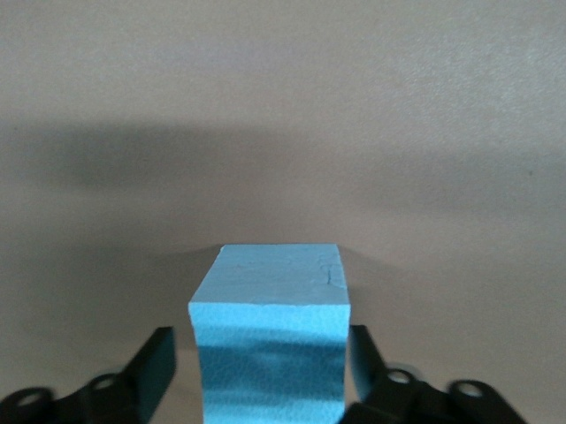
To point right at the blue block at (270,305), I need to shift 0.005m right and 0.032m up.
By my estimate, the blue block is 0.120m from the camera.
